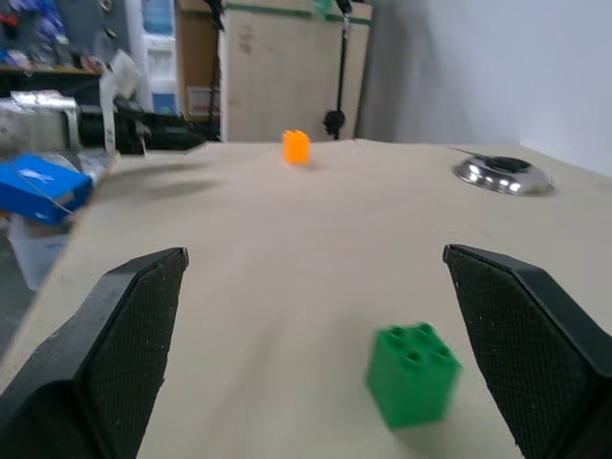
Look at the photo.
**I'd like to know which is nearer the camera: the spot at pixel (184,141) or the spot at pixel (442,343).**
spot at pixel (442,343)

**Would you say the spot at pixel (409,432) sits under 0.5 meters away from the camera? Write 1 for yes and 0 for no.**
1

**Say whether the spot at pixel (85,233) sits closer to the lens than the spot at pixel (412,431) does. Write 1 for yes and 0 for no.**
0

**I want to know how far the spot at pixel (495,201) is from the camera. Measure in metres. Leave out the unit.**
0.505

